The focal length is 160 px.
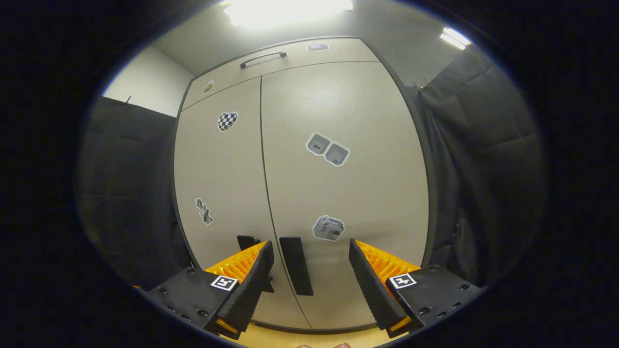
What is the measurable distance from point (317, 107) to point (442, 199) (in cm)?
93.0

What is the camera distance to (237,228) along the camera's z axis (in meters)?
0.240

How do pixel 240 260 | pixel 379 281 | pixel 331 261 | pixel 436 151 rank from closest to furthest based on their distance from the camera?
pixel 379 281 → pixel 240 260 → pixel 331 261 → pixel 436 151

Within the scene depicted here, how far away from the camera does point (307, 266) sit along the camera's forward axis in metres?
0.221

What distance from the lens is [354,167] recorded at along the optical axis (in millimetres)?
214

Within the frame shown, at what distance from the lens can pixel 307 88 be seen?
0.748 ft

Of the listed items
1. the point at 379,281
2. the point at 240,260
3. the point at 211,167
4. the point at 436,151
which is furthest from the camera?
the point at 436,151

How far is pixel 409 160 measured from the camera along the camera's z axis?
201 millimetres

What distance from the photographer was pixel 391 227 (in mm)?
203

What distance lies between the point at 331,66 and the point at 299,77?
6.8 cm

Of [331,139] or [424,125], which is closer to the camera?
[331,139]

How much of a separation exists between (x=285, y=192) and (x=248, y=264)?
0.470 ft

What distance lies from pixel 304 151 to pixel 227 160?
0.456 feet

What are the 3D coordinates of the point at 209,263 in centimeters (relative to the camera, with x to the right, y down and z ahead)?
(-23.8, 23.1, 25.4)

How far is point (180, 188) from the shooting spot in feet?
0.862

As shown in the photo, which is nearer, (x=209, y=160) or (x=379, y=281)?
(x=379, y=281)

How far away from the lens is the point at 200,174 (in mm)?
254

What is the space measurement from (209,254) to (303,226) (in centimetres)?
24.5

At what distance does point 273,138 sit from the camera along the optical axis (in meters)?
0.233

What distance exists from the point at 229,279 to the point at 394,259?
0.119 meters

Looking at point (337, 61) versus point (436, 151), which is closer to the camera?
point (337, 61)

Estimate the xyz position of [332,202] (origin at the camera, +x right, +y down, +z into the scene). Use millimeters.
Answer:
(32, 41, 218)

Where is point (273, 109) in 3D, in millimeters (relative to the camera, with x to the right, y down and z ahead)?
(-62, -130, 235)
